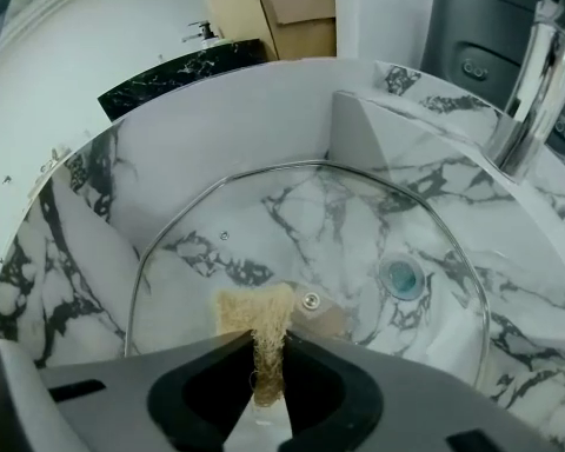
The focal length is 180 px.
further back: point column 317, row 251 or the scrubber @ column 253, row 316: point column 317, row 251
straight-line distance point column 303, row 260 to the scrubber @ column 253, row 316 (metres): 0.111
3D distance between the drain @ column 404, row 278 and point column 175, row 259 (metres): 0.282
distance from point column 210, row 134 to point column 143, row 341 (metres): 0.239
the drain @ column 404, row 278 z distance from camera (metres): 0.180
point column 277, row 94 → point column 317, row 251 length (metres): 0.182
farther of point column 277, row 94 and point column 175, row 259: point column 175, row 259
